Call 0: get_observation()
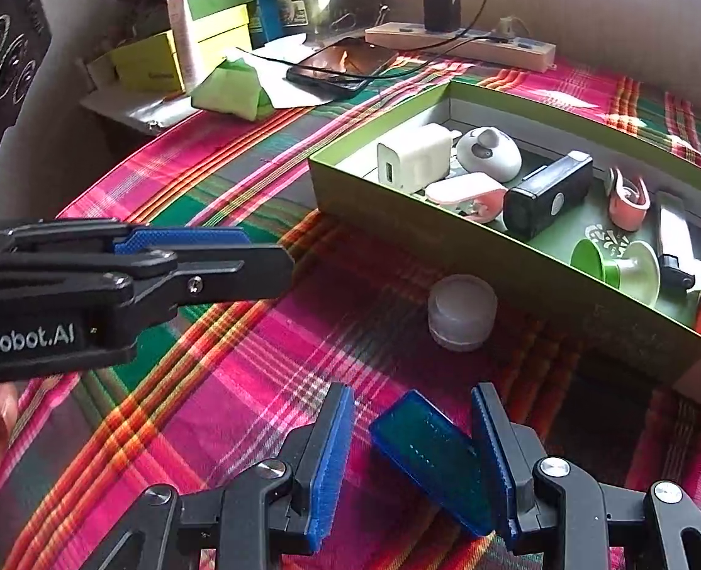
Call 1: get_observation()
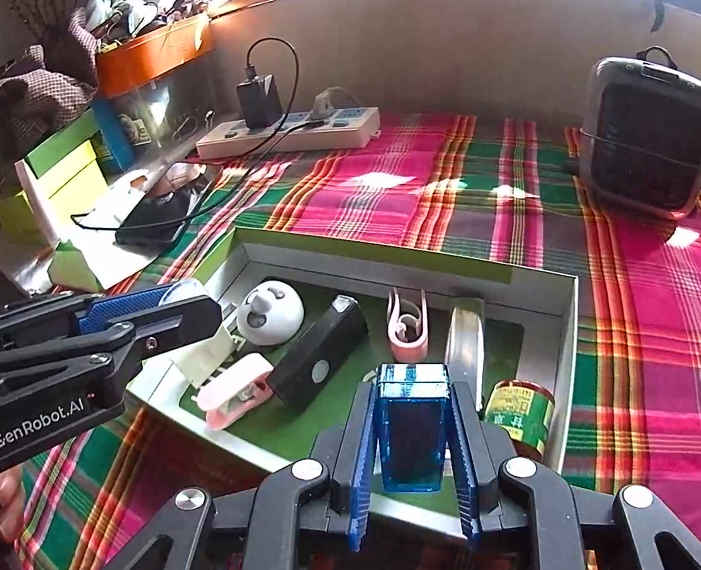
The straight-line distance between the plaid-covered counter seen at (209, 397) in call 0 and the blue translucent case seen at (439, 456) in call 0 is 9.8 centimetres.
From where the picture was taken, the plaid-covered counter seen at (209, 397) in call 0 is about 15.2 centimetres away.
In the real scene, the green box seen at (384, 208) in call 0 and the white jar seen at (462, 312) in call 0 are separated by 6.4 centimetres, point to point.
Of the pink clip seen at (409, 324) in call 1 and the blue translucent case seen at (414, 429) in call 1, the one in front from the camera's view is the blue translucent case.
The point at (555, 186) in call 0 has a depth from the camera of 16.9 centimetres.
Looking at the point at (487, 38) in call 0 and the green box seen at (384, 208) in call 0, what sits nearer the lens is the green box seen at (384, 208) in call 0.
